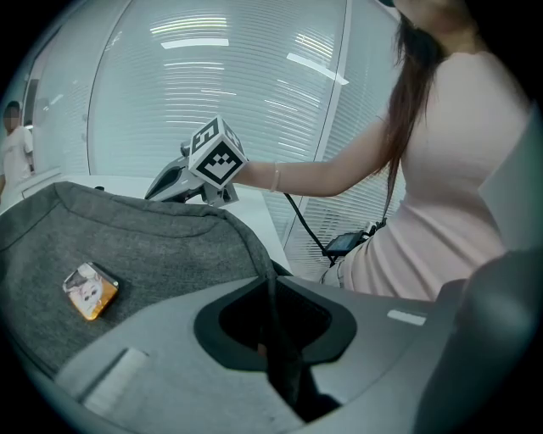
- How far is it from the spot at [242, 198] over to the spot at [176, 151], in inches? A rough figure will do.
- ~12 in
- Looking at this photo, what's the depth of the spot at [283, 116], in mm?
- ~393 mm
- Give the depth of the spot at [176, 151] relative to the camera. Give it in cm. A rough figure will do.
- ~38 cm
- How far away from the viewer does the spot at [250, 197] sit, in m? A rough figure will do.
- ~0.47 m
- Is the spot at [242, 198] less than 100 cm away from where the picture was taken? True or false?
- true
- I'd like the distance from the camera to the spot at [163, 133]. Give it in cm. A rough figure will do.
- ~33 cm
